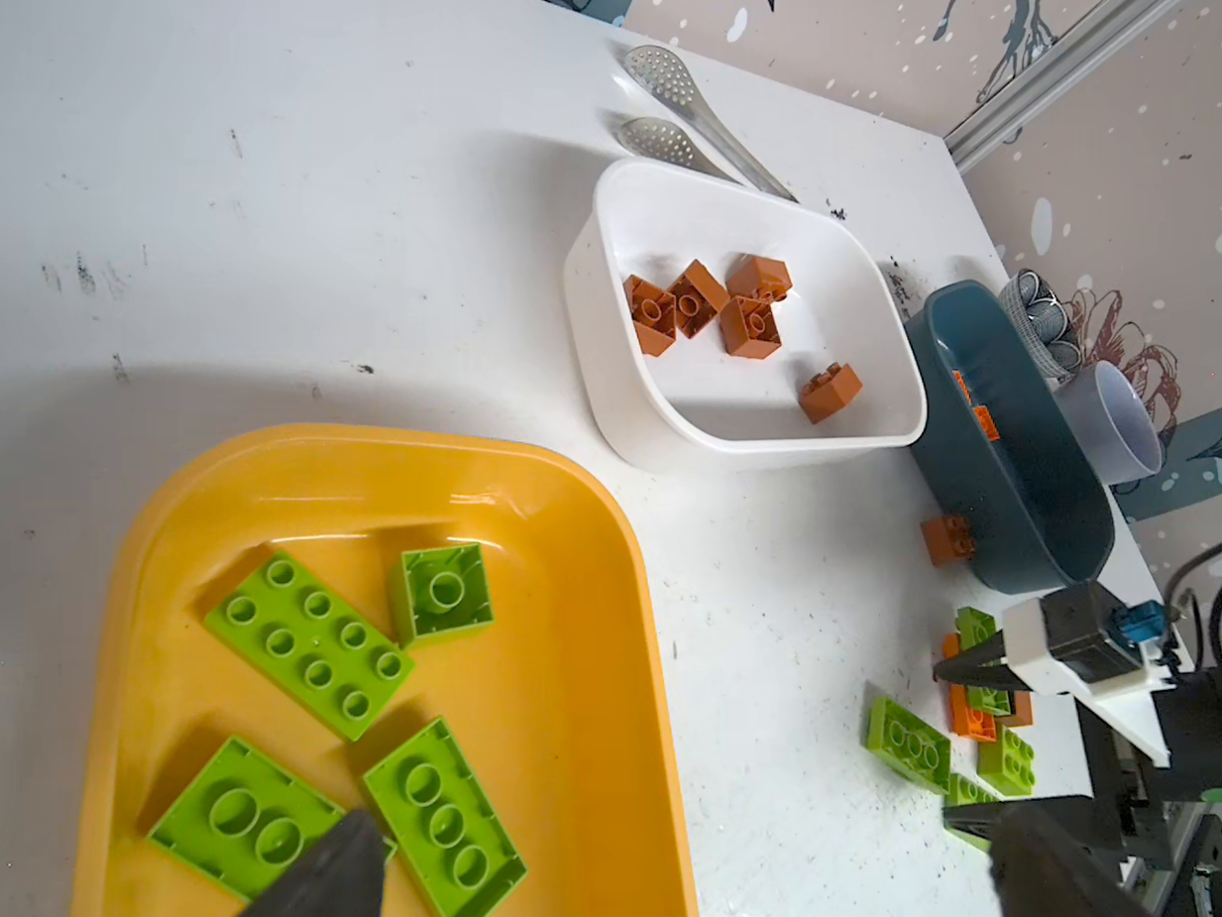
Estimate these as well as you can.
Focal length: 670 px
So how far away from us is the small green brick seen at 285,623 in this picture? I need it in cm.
Roughly 23.4cm from the viewpoint.
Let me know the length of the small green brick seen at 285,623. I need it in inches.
About 2.4in, I think.
